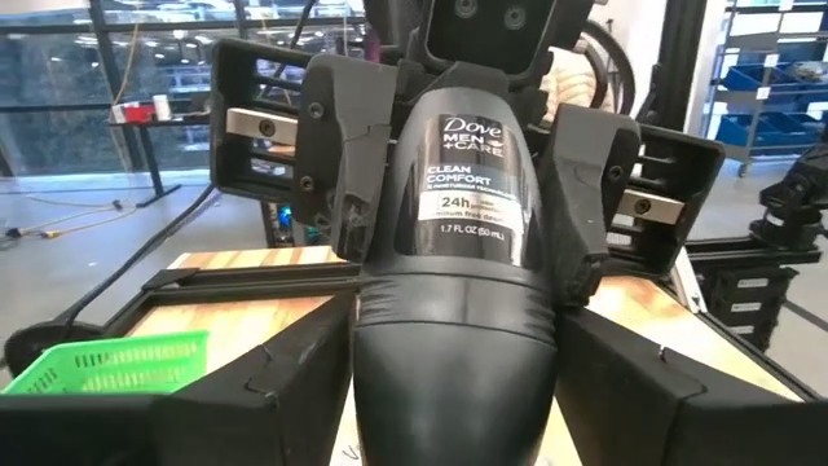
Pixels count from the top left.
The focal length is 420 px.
What translation of the gripper, in its own frame, lands the fingertips on the white label at pixel (x=444, y=205)? Roughly is fine.
Answer: Left by 0 centimeters, up by 3 centimeters, back by 1 centimeter.
